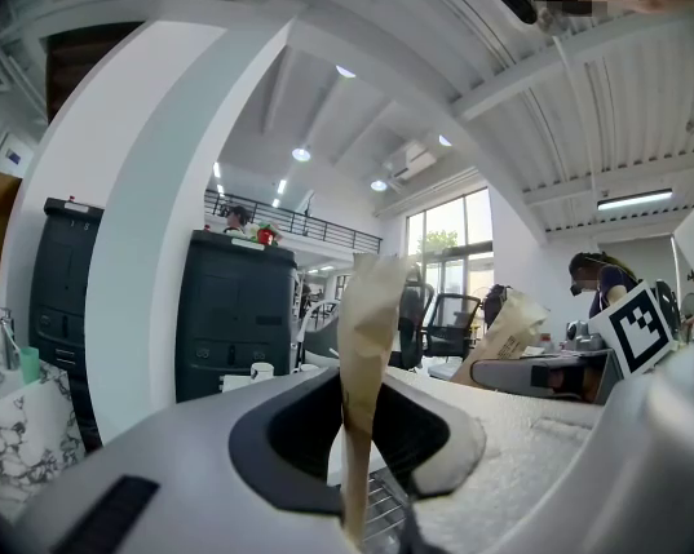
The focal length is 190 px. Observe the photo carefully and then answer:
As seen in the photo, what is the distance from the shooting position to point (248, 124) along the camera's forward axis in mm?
4510

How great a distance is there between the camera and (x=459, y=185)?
16.000 feet

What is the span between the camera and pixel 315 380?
3.50 inches

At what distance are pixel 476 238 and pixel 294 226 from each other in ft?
18.264

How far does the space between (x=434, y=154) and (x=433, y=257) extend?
127.43 inches

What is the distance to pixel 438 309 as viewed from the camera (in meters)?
1.669

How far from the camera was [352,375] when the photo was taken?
0.084 metres

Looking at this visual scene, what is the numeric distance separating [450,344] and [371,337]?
6.550 feet

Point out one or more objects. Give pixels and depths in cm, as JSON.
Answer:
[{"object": "brown paper packet", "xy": [368, 336], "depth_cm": 7.9}]

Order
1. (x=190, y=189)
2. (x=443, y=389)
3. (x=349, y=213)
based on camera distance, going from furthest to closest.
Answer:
(x=349, y=213) > (x=190, y=189) > (x=443, y=389)

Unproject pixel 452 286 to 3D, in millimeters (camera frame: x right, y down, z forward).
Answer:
(3122, 291, 5309)

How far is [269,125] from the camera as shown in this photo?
15.000 feet

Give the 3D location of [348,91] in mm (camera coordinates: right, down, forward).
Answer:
(-3, -4408, 3499)

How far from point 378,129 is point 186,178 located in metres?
5.756

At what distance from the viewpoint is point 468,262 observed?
4.929 meters

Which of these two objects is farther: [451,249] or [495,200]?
[451,249]

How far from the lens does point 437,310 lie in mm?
1673

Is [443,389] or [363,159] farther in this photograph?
[363,159]
